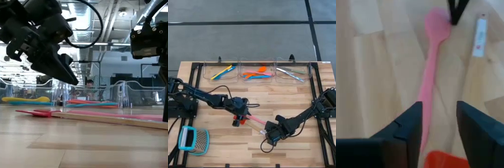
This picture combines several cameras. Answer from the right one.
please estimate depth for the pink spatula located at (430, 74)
I'd say 197 millimeters.
